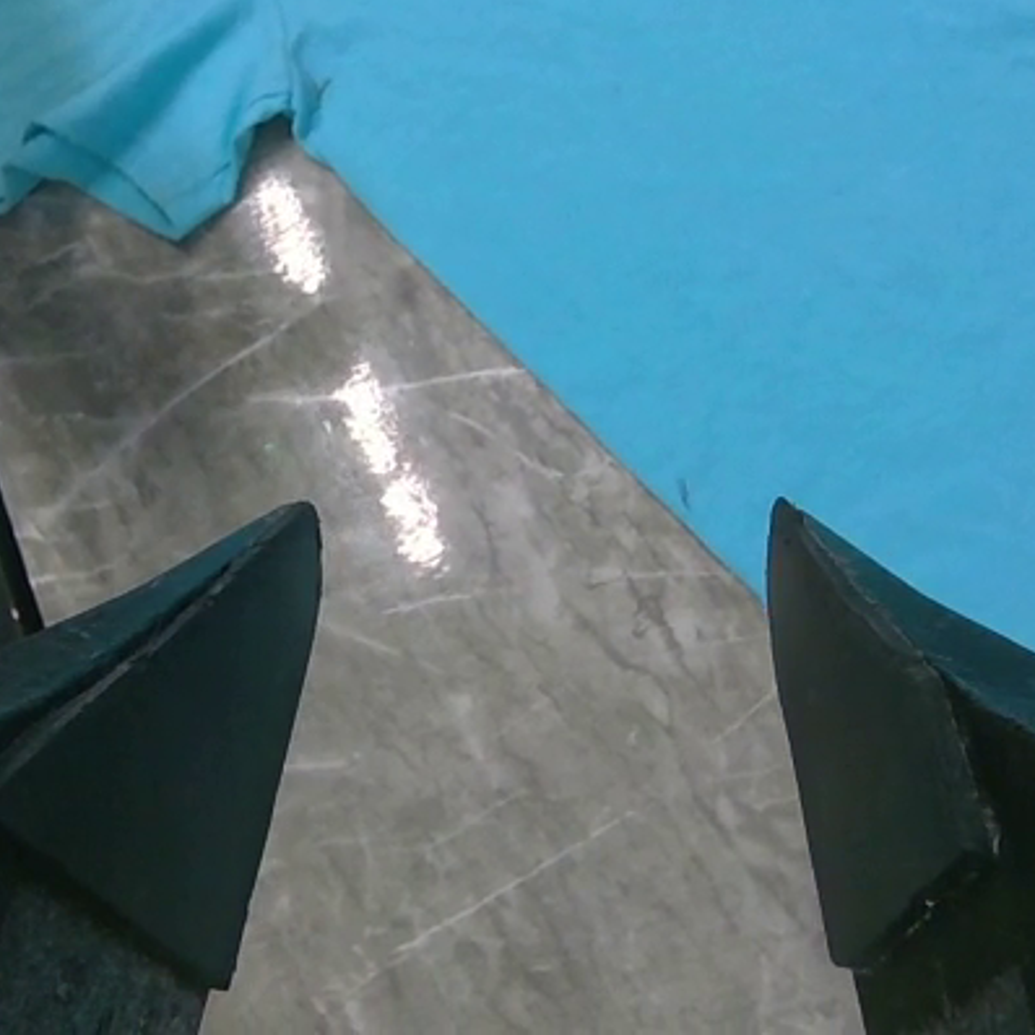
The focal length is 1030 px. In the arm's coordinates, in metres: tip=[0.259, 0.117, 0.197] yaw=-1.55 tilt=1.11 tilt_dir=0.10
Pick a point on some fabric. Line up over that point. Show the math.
Fabric: at (903, 152)
Going straight down, the gripper lands at: (666, 593)
Offset right in the picture ~ 0.084 m
Offset up in the picture ~ 0.146 m
Picture right, in the arm's axes = (cos(yaw), sin(yaw)) = (cos(-1.55), sin(-1.55)) = (0.021, -1.000)
Picture up, in the arm's axes = (-sin(yaw), cos(yaw)) = (1.000, 0.021)
Move = offset right * picture right + offset up * picture up = 0.084 * (0.021, -1.000) + 0.146 * (1.000, 0.021) = (0.148, -0.081) m
Goal = tip + move = (0.259, 0.117) + (0.148, -0.081) = (0.407, 0.036) m
Distance to move = sqrt(0.148**2 + (-0.081)**2) = 0.169 m
Lined up before the move (within 0.02 m)? 0.169 >= 0.02, so no
